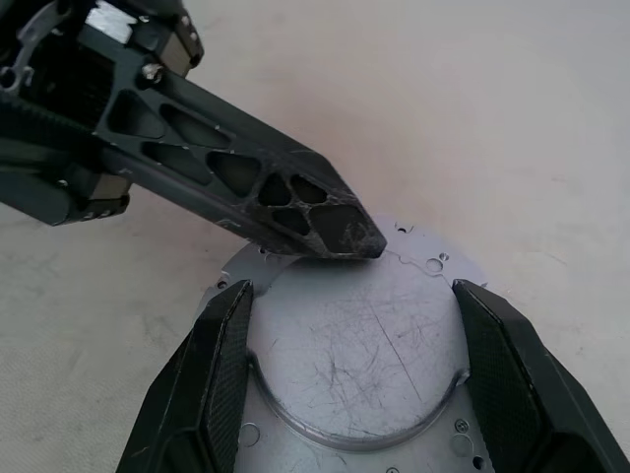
Q1. So how far away from us is the silver lid @ (354,365) in this picture?
A1. 9.2 cm

Q2. Pixel (67,322) and pixel (326,322): which is further from the camera?
A2. pixel (67,322)

Q3. Say the depth of pixel (346,204).
A3. 9.9 cm

